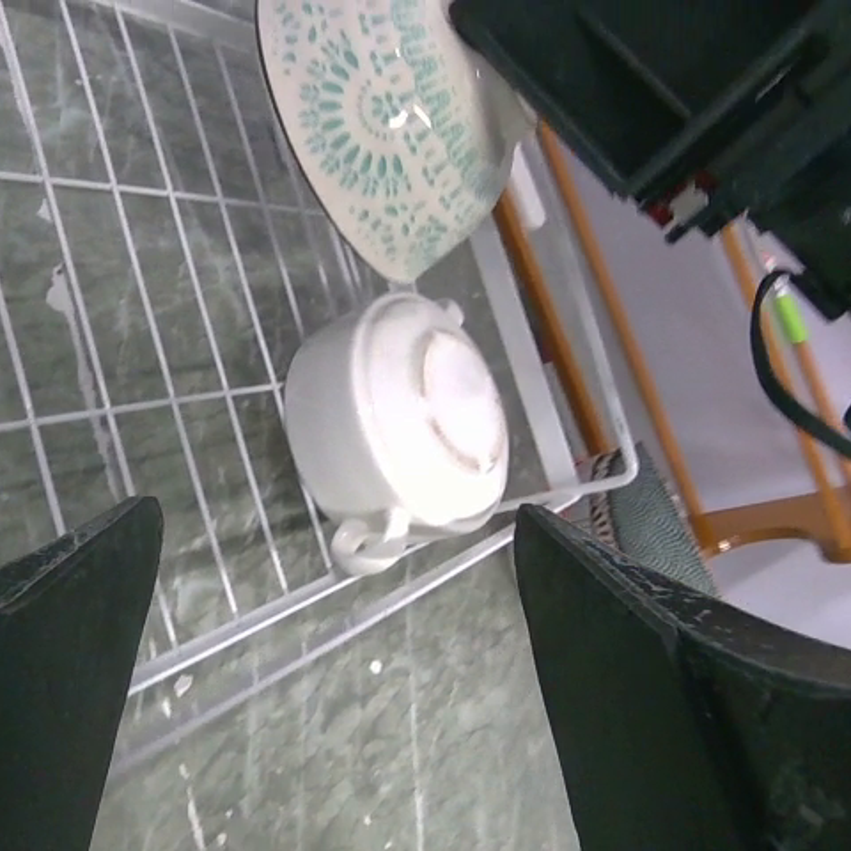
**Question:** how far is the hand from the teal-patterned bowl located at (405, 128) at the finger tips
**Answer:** 12.5 cm.

